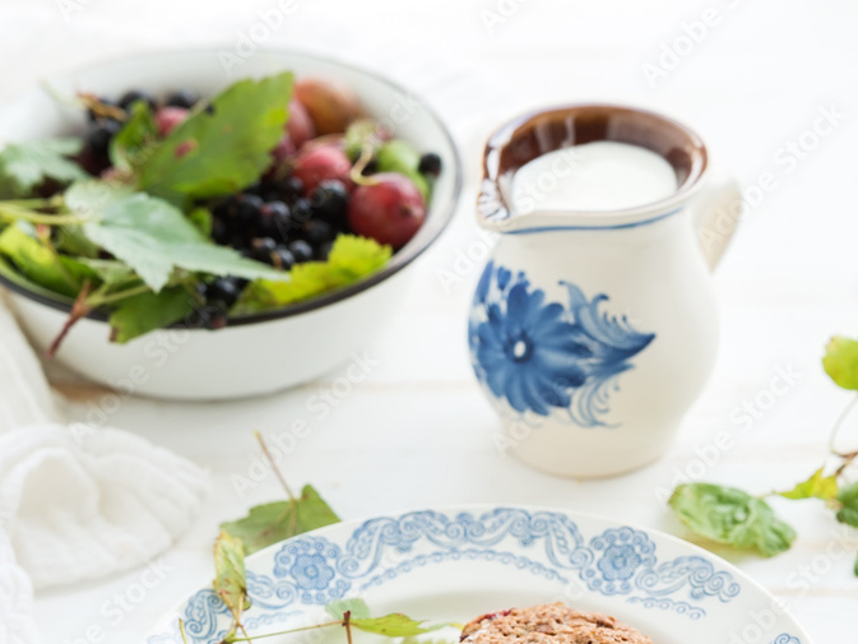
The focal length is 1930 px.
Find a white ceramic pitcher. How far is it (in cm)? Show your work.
Location: (598, 296)
Edges: (578, 475), (618, 107)
Apparent size = √((618 − 578)² + (475 − 107)²) = 370 px
Real size ≈ 12.3 cm
Distance from the camera = focal length × real size ÷ apparent size = 1930 × 12.3 ÷ 370 = 64.2 cm
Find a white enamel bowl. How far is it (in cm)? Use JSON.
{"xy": [251, 336], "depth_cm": 68.7}
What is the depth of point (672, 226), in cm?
63.0
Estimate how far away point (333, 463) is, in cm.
70.2
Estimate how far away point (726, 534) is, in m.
0.652
